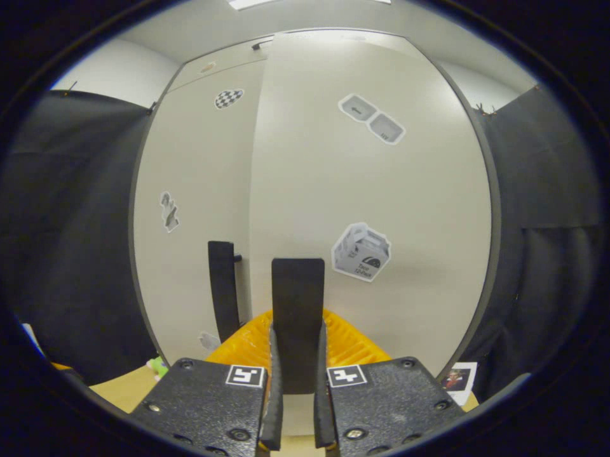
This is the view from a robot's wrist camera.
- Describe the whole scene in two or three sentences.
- A wide-angle camera looks past a dark gripper marked with black-and-white square tags towards a pale cabinet. Several grey and white cut-out pictures are stuck on the cabinet, and something bright orange-yellow shows behind the gripper. Dark fabric hangs on both sides.
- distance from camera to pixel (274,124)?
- 15.3 centimetres
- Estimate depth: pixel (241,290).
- 22.1 centimetres
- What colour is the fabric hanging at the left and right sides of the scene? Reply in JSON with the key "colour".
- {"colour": "black"}
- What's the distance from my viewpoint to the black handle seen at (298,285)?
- 11.3 centimetres
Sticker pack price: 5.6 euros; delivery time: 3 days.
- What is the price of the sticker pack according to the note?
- The sticker pack costs 5.6 euros.
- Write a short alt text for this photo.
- A fisheye view from a robot gripper facing a pale cabinet decorated with several stickers.
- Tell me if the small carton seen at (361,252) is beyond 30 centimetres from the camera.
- no
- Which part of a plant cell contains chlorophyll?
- The chloroplast
